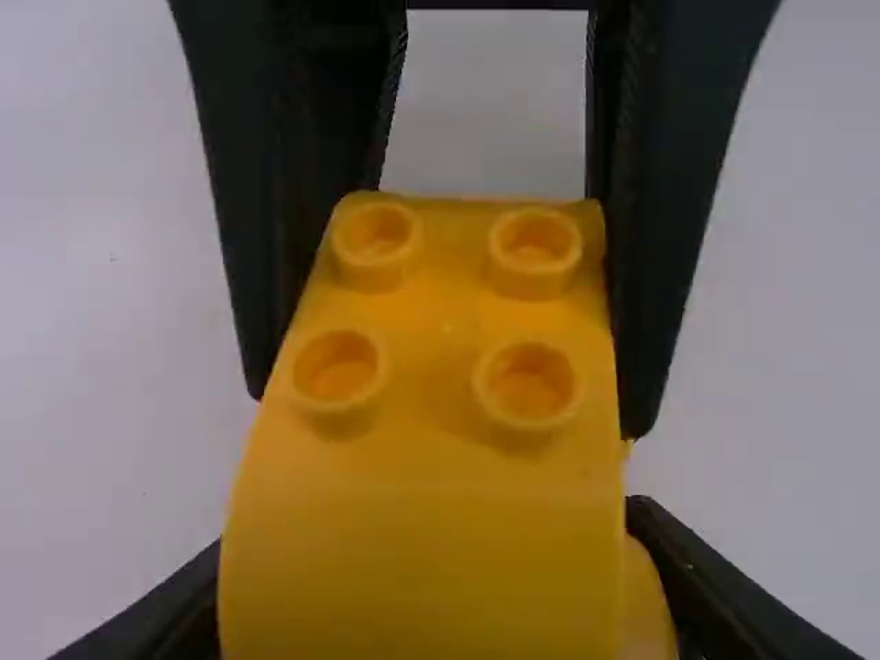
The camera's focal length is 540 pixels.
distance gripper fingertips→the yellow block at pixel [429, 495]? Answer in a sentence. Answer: The Euclidean distance from the gripper fingertips to the yellow block at pixel [429, 495] is 52 millimetres.
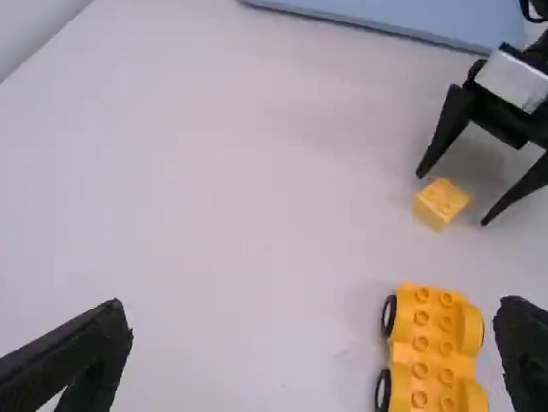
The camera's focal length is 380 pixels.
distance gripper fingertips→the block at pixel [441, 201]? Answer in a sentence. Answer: The Euclidean distance from the gripper fingertips to the block at pixel [441, 201] is 240 millimetres.
